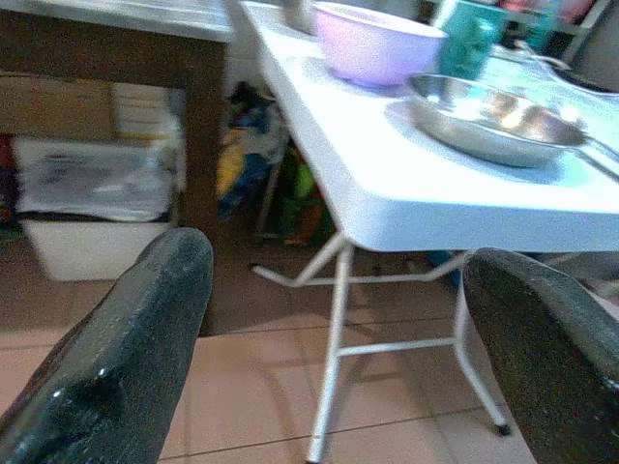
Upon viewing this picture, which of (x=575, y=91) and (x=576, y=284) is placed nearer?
(x=576, y=284)

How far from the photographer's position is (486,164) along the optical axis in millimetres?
319

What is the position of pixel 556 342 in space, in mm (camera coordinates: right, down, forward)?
(41, 19, 66)

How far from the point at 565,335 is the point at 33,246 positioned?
132.1 cm

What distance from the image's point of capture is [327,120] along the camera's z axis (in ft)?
1.103

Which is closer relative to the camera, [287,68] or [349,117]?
[349,117]

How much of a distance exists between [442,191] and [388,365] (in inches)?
33.23

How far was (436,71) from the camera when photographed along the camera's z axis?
0.497 meters

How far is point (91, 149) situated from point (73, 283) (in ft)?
1.175

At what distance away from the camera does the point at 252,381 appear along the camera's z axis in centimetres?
91.1

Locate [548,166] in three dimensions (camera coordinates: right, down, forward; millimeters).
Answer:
(208, -55, 345)

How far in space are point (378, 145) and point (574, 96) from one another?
1.834 ft

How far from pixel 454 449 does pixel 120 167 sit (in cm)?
104.8

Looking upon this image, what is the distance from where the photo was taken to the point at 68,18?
47.8 cm

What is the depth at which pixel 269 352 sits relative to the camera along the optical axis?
0.976 metres

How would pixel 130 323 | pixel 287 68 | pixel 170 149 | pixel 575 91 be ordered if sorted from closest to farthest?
pixel 130 323
pixel 287 68
pixel 575 91
pixel 170 149

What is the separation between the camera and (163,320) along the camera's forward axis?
6.8 centimetres

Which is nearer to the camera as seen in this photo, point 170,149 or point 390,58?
point 390,58

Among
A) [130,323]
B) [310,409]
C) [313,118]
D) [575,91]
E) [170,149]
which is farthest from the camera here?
[170,149]

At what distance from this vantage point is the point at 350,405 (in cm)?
90.9

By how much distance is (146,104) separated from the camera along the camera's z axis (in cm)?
106.9

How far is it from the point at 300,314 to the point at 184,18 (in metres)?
0.774

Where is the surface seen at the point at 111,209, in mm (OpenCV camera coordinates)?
(-458, -47, 899)
